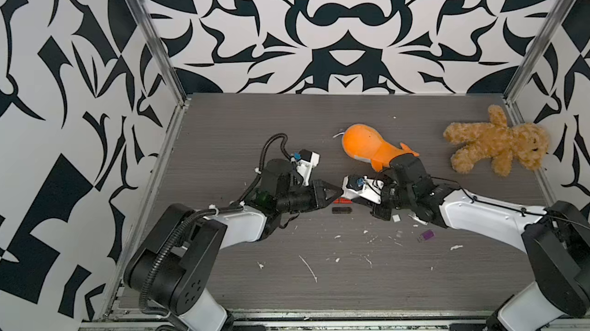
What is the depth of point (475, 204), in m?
0.594
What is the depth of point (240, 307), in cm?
80.3
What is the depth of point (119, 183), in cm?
93.2
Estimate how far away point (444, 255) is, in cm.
87.8
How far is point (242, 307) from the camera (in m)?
0.803
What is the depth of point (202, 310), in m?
0.562
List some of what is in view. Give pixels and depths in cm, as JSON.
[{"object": "brown teddy bear", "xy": [525, 144], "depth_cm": 100.0}]
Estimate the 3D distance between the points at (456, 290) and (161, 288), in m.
0.668
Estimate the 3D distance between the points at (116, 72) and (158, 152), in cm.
31.5
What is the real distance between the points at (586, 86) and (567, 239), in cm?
58.4
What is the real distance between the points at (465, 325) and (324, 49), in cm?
84.2
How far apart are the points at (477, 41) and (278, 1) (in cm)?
62.9
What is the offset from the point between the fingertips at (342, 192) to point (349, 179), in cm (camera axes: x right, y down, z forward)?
1.1, -4.7, -10.4
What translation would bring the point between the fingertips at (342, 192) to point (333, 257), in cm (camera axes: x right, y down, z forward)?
-2.3, 16.5, 0.3
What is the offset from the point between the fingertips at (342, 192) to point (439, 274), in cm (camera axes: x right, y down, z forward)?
23.7, 19.7, -2.1
